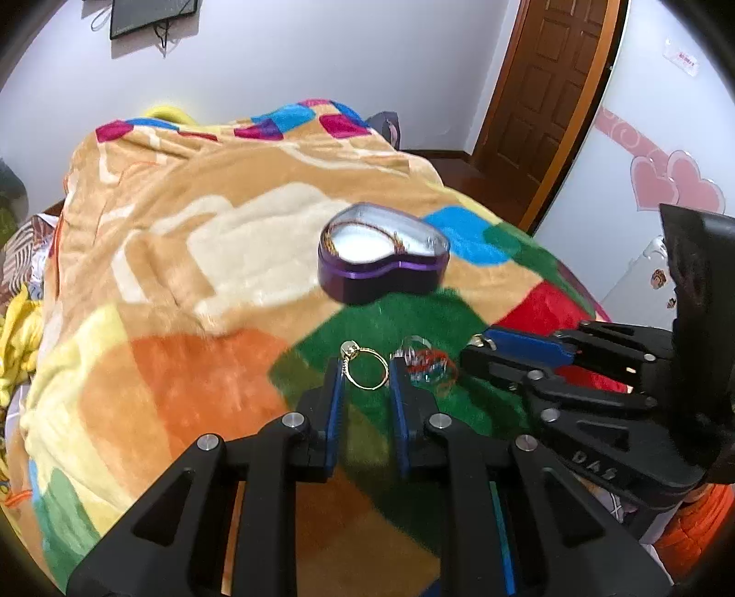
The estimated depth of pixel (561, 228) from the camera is 38.9 inches.
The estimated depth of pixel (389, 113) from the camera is 49.8 inches.
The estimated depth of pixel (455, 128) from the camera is 70.0 inches.
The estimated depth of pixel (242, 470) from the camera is 2.4 inches.
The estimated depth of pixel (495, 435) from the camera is 5.6 inches.
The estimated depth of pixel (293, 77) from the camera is 40.8 inches.
